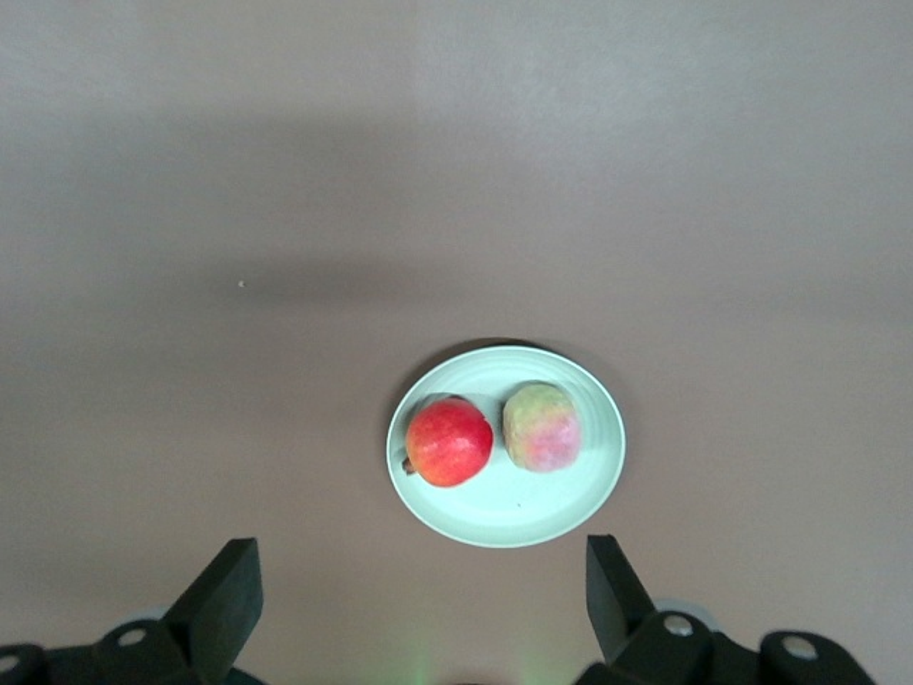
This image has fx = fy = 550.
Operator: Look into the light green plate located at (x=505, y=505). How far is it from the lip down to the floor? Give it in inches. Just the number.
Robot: 0.8
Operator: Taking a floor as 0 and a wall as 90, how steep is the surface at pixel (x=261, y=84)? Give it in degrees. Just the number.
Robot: 0
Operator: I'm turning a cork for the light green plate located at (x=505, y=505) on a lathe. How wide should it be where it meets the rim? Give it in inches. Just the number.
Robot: 8.3
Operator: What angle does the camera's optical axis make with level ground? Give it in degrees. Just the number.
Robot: 67
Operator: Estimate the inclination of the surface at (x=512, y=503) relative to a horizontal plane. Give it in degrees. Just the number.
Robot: 6
